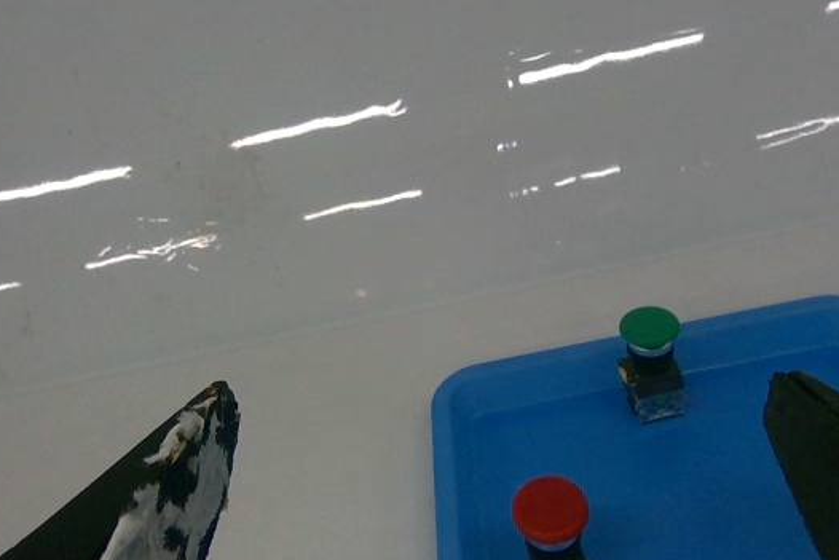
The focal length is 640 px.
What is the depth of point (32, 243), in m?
0.64
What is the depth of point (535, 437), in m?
0.45
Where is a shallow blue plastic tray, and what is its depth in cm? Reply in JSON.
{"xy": [696, 536], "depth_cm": 36.4}
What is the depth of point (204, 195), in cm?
63.1
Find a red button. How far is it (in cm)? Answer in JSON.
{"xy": [551, 504], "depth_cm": 31.8}
